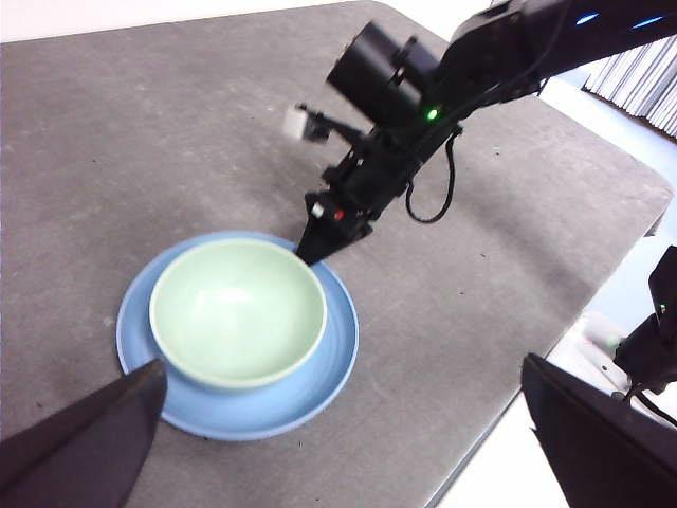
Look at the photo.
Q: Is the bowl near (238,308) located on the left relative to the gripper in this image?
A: Yes.
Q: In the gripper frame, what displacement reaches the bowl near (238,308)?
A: Left: 3.9 inches, down: 5.1 inches, forward: 11.4 inches.
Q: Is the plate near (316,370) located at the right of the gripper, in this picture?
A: No.
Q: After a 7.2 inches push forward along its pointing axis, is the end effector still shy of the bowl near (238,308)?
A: Yes.
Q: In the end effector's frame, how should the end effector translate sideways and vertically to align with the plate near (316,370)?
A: Left: 1.1 inches, down: 6.8 inches.
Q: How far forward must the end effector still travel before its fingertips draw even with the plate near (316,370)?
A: 10.0 inches.
